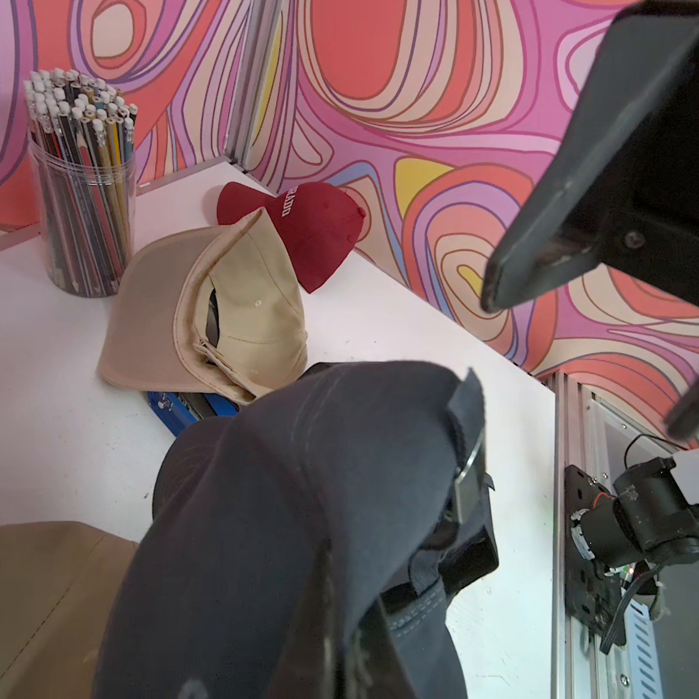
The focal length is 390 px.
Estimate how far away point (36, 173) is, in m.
0.35
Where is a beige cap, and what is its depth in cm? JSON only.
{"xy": [233, 260], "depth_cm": 42.7}
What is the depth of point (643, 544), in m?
0.40
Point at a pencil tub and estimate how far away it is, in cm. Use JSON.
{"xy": [85, 195], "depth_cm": 35.3}
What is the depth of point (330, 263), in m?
0.56
